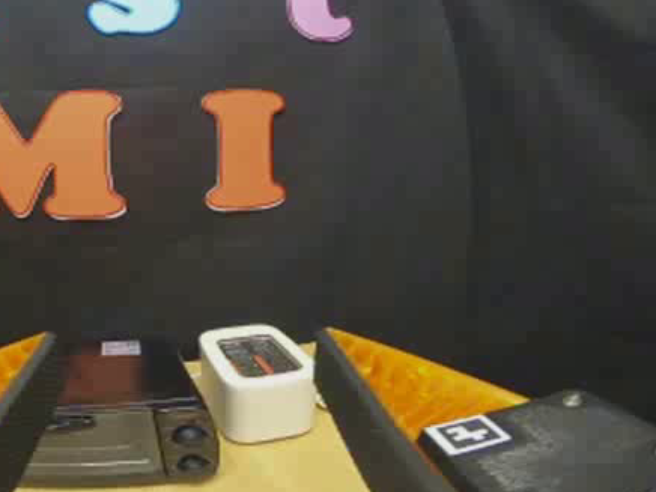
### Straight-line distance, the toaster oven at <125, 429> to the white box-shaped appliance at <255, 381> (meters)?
My estimate is 0.199 meters.

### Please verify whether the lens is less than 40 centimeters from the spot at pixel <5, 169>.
No

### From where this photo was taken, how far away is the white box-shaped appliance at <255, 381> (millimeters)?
Somewhere near 629 millimeters.

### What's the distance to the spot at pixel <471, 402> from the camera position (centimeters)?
Around 11.5 centimeters.

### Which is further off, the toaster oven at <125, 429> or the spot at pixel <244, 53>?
The spot at pixel <244, 53> is the more distant one.

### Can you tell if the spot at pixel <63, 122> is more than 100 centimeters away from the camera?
No

